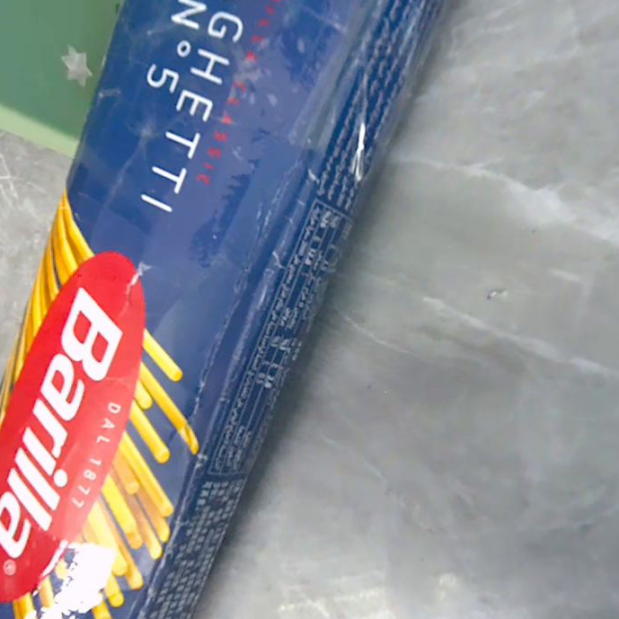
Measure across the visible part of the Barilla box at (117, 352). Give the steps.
Real span ≈ 6.3 cm
Opposite edges: (24, 322), (273, 404)
Apparent span = √((273 − 24)² + (404 − 322)²) = 262 px
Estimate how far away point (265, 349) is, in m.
0.138
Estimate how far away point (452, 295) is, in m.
0.149
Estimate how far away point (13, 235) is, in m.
0.212
